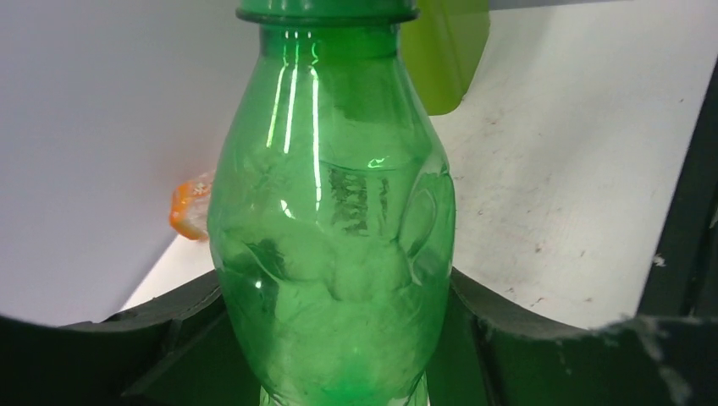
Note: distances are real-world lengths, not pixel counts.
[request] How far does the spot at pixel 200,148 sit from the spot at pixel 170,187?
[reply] 9.3 centimeters
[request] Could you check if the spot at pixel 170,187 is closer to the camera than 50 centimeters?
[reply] no
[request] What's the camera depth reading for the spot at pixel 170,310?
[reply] 7.7 centimeters
